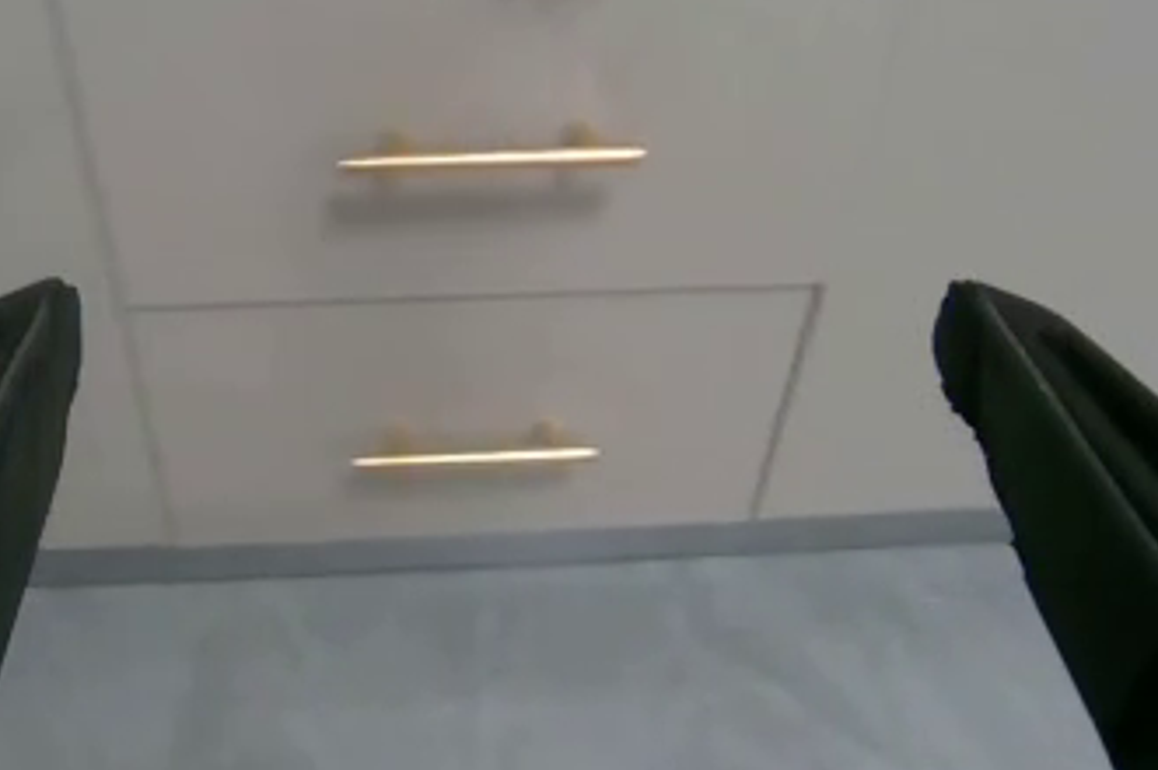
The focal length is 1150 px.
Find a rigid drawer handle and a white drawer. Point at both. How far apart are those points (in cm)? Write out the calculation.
Rigid drawer handle: at (582, 152), depth ~ 55.1 cm
White drawer: at (278, 40), depth ~ 50.6 cm
Offset in the image plane ~ 14.7 cm
Depth offset = 55.1 - 50.6 = 4.5 cm
Straight-line distance = sqrt(offset in the image plane**2 + depth offset**2) = sqrt(14.7**2 + 4.5**2) = 15.4 cm
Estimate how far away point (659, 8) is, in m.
0.512
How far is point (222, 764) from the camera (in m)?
0.732
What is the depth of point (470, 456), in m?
0.683
